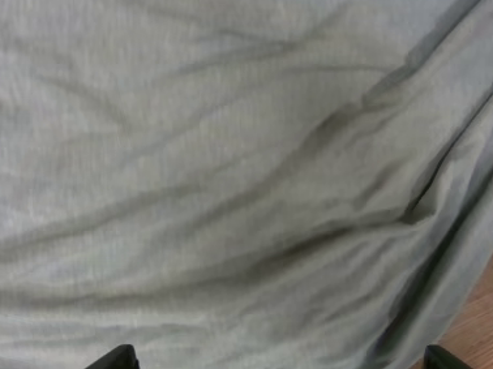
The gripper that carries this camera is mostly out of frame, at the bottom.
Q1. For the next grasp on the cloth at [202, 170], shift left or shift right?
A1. From what I can see, left.

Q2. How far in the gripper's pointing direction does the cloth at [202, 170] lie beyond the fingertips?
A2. 0.127 meters or so.

